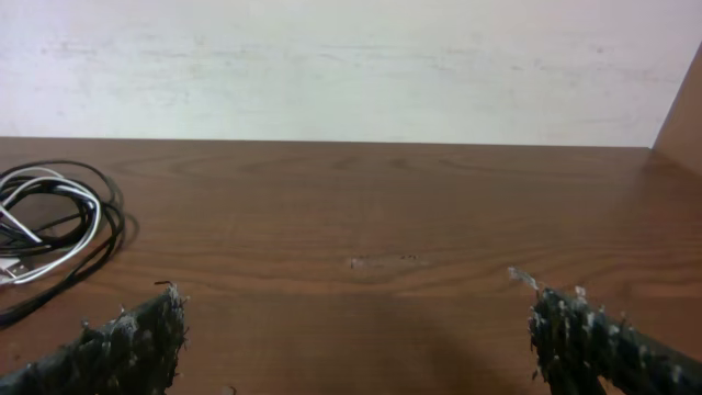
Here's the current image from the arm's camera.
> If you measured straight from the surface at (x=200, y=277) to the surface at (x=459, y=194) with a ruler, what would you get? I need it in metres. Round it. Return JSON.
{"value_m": 0.33}
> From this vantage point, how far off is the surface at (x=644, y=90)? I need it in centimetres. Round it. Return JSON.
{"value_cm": 58}
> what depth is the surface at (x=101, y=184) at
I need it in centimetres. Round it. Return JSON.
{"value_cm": 47}
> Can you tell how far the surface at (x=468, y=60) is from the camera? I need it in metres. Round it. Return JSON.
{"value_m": 0.56}
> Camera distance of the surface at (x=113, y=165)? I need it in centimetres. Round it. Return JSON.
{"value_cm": 53}
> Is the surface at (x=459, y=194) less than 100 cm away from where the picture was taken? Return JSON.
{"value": true}
